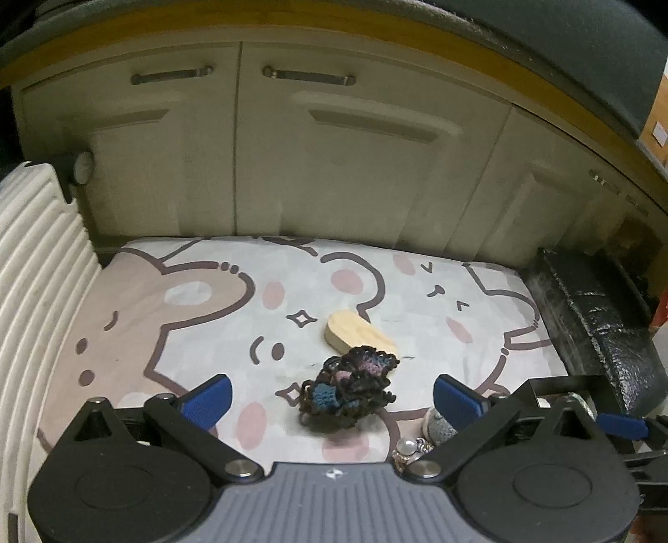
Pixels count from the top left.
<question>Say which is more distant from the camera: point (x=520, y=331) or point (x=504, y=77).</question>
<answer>Point (x=520, y=331)</answer>
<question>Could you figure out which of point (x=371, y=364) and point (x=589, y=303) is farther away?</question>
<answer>Point (x=589, y=303)</answer>
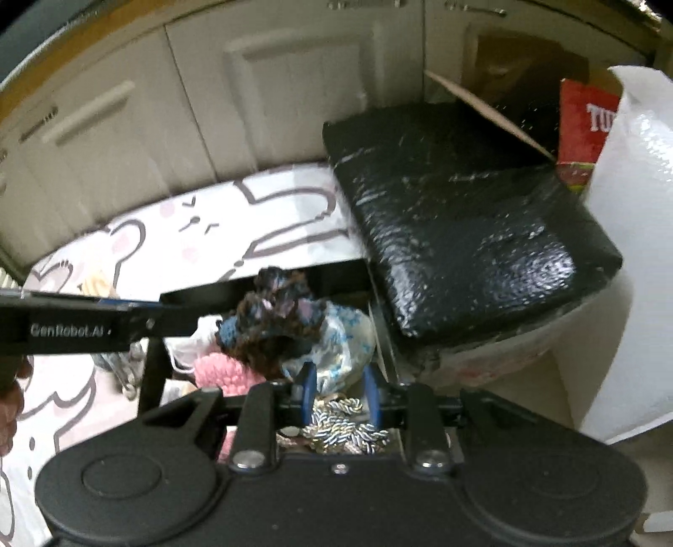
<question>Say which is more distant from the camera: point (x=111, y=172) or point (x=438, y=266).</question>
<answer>Point (x=111, y=172)</answer>
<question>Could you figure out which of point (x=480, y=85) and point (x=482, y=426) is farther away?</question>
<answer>Point (x=480, y=85)</answer>
